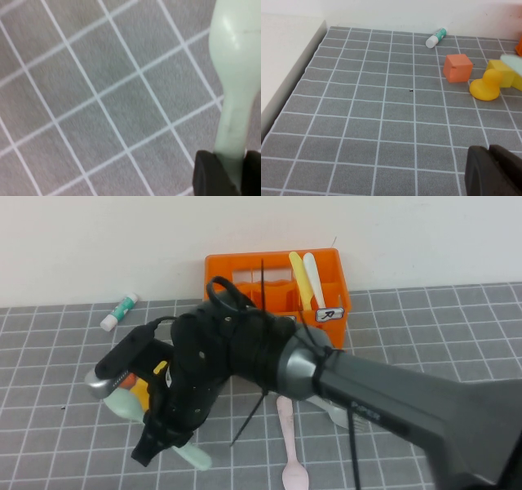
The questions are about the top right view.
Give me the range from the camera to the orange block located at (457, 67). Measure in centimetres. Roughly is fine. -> around 42 cm
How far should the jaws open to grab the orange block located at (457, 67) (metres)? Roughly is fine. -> around 0.05 m
